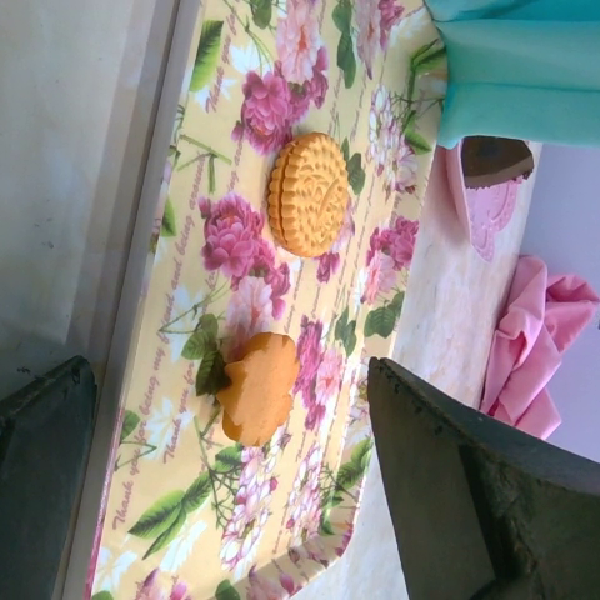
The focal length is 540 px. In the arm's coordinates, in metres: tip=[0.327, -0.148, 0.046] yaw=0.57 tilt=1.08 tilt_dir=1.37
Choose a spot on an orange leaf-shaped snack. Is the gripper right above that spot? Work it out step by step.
Orange leaf-shaped snack: at (254, 399)
Going straight down, the gripper lands at: (148, 350)
Error right in the picture ≈ 0.039 m
Error up in the picture ≈ -0.025 m
Picture right, in the arm's axes = (cos(yaw), sin(yaw)) = (cos(0.57), sin(0.57)) = (0.842, 0.540)
Picture up, in the arm's axes = (-sin(yaw), cos(yaw)) = (-0.540, 0.842)
Move = error right * picture right + error up * picture up = 0.039 * (0.842, 0.540) + (-0.025) * (-0.540, 0.842) = (0.046, 0.000) m
Target = tip + move = (0.327, -0.148) + (0.046, 0.000) = (0.373, -0.148) m
Distance to move = sqrt(0.046^2 + 0.000^2) = 0.046 m
Lined up (within 0.02 m)? 0.046 >= 0.02, so no
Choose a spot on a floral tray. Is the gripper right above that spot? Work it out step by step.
Floral tray: at (225, 521)
Going straight down, the gripper lands at: (148, 350)
Error right in the picture ≈ 0.047 m
Error up in the picture ≈ -0.085 m
Picture right, in the arm's axes = (cos(yaw), sin(yaw)) = (cos(0.57), sin(0.57)) = (0.842, 0.540)
Picture up, in the arm's axes = (-sin(yaw), cos(yaw)) = (-0.540, 0.842)
Move = error right * picture right + error up * picture up = 0.047 * (0.842, 0.540) + (-0.085) * (-0.540, 0.842) = (0.085, -0.046) m
Target = tip + move = (0.327, -0.148) + (0.085, -0.046) = (0.412, -0.194) m
Distance to move = sqrt(0.085^2 + (-0.046)^2) = 0.097 m
Lined up (within 0.02 m)? 0.097 >= 0.02, so no
